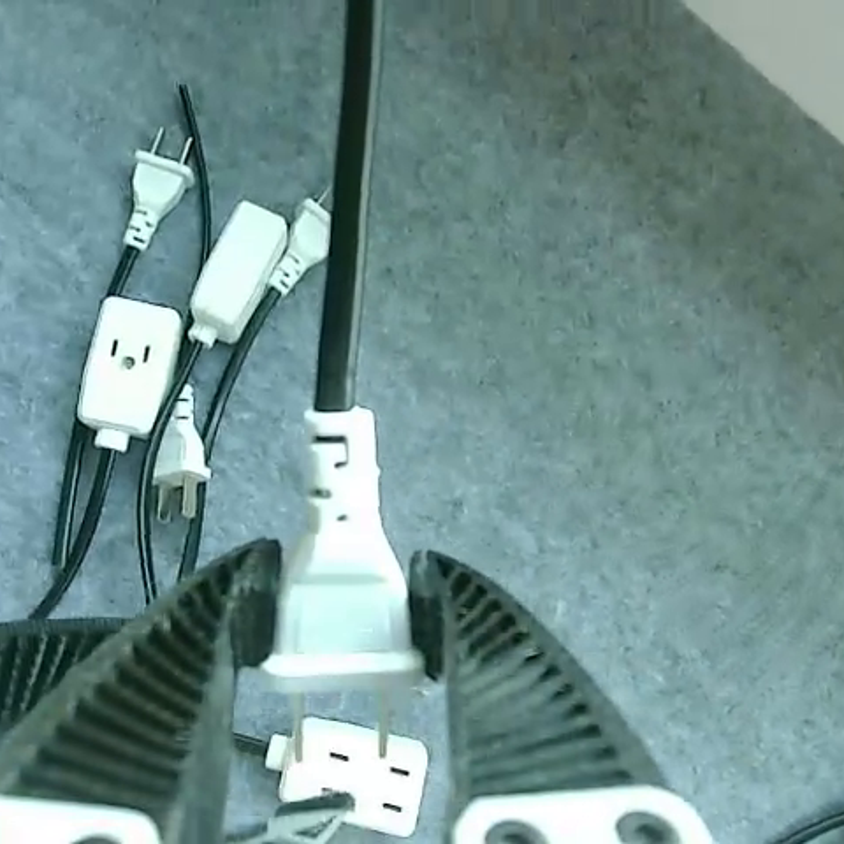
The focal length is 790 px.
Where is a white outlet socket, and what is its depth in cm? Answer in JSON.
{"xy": [349, 772], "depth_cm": 27.8}
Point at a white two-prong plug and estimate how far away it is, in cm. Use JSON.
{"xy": [340, 619], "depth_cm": 12.2}
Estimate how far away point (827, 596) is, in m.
0.34
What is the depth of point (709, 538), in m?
0.34
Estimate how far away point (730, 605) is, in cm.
33.0
